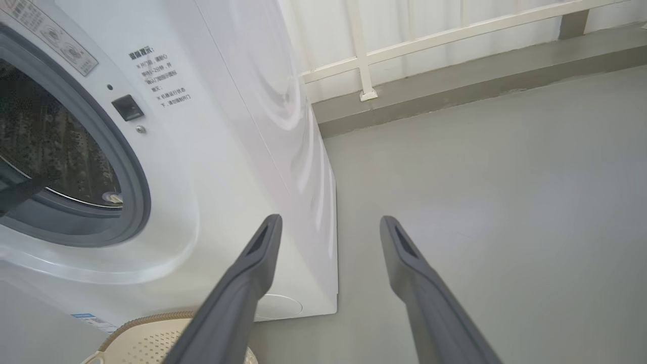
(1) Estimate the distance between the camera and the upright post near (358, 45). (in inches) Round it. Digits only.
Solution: 35
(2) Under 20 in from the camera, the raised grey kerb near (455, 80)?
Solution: no
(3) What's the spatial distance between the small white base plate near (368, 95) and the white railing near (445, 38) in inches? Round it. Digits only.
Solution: 13
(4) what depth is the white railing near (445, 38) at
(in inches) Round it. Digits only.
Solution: 35
